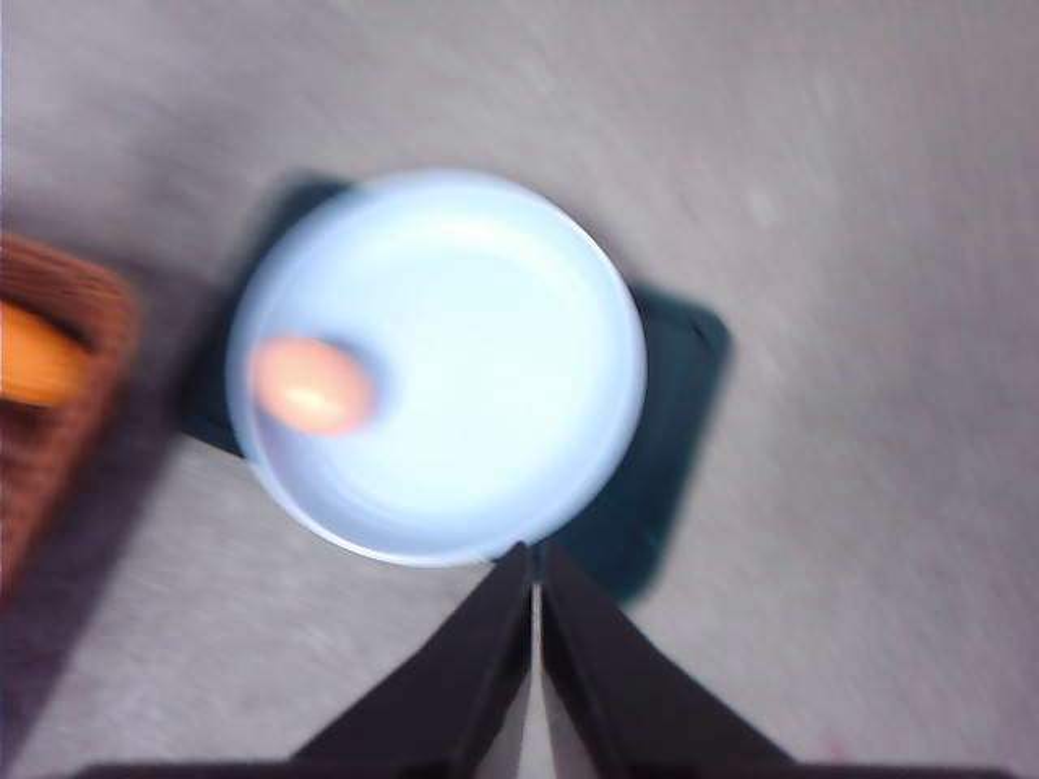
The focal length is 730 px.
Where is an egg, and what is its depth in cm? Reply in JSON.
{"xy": [304, 380], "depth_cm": 34.3}
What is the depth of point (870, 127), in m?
0.43
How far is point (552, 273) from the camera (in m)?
0.39
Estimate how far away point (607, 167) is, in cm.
42.8
